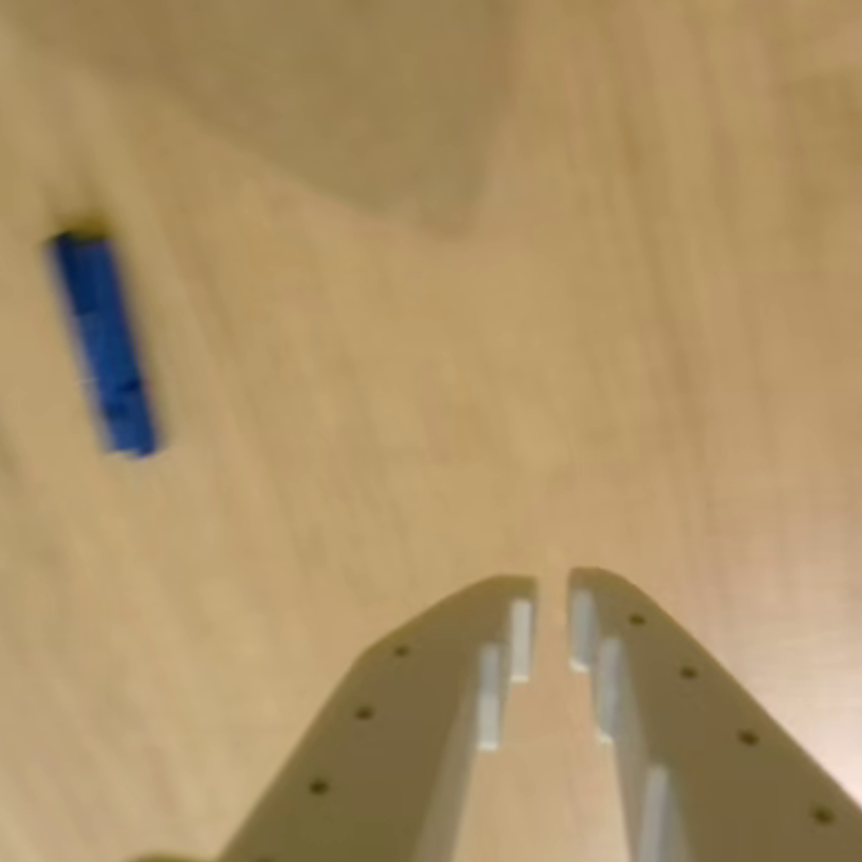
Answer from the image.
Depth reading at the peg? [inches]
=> about 7.8 inches
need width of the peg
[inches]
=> about 0.5 inches
